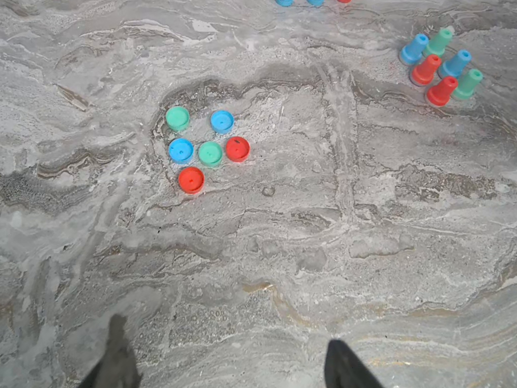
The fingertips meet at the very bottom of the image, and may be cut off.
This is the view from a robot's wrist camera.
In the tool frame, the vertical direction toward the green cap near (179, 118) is down.
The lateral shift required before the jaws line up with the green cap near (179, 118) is 2.2 in to the left.
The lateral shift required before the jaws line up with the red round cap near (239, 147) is 0.4 in to the right.
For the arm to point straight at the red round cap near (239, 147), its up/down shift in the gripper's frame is 2.4 in down.
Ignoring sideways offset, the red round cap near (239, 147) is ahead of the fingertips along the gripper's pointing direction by 11.0 in.
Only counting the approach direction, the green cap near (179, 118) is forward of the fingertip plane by 11.7 in.
